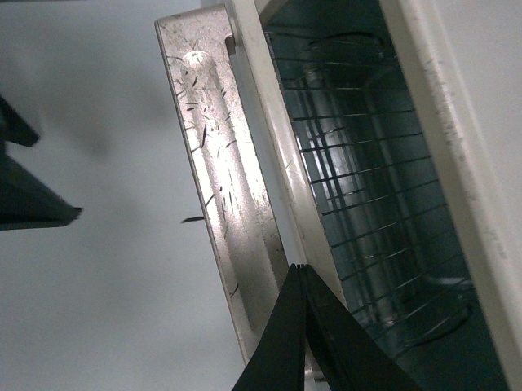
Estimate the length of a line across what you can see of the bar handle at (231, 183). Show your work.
True size ≈ 2.2 cm
Edge pixels: (198, 192), (261, 176)
Apparent size = √((261 − 198)² + (192 − 176)²) = 65 px
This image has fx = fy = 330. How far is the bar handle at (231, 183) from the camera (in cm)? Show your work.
Distance = focal length × true size ÷ apparent size = 330 × 2.2 ÷ 65 = 11.2 cm
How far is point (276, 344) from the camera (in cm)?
6.8
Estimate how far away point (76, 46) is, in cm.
26.1
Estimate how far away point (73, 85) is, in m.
0.253
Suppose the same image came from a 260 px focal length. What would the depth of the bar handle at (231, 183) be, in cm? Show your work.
Distance = focal length × true size ÷ apparent size = 260 × 2.2 ÷ 65 = 8.8 cm
